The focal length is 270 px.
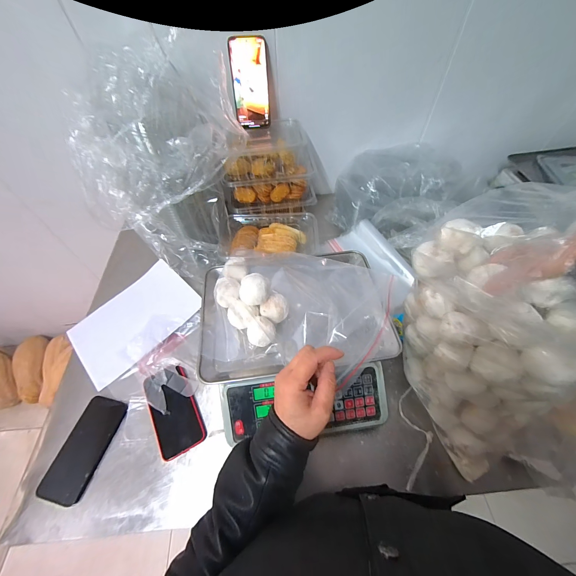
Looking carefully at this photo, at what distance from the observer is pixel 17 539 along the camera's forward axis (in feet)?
1.353

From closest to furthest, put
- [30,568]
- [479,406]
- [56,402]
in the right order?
[479,406]
[56,402]
[30,568]

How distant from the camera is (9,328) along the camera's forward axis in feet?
4.159

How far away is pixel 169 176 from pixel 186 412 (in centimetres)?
43.6

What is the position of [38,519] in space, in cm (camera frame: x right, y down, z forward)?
(-38.8, 36.0, 41.5)

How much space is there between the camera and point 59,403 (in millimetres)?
539

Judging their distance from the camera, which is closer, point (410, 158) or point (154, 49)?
point (154, 49)

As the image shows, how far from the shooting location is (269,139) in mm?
665

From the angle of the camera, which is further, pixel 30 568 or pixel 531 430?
pixel 30 568

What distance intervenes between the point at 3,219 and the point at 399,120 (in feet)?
4.849

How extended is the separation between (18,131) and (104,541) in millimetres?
1380

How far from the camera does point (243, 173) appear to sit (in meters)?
0.639

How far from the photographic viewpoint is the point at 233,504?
0.861ft

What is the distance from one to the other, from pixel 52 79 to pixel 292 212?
835 millimetres

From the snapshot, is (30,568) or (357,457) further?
(30,568)

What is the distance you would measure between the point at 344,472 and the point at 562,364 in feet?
1.142

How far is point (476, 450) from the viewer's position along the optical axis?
429mm

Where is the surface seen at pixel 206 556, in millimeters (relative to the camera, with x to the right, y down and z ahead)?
(-74, 244, 243)

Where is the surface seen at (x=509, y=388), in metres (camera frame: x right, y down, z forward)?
(0.299, 0.136, 0.361)

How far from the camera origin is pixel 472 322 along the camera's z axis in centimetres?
35.0

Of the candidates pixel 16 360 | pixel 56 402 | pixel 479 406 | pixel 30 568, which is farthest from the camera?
pixel 16 360

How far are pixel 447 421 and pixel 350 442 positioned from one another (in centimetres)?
16.7

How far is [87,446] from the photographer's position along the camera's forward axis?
1.541ft
